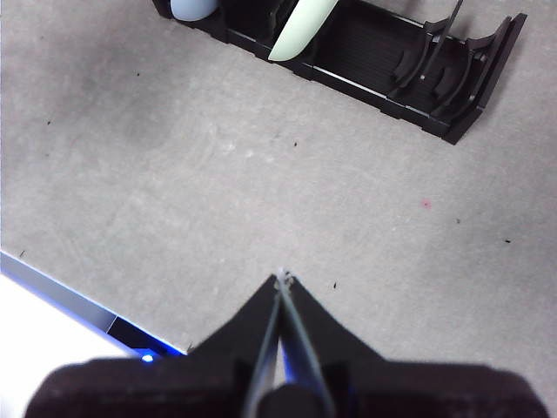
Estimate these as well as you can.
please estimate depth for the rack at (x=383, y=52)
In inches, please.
approximately 18.5 in
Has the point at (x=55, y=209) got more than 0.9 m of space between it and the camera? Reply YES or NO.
NO
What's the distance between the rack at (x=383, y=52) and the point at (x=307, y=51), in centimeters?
approximately 9.6 cm
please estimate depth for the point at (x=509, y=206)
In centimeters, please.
approximately 42.4 cm
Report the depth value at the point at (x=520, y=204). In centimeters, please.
approximately 42.4 cm
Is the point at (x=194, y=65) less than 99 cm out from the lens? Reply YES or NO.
YES
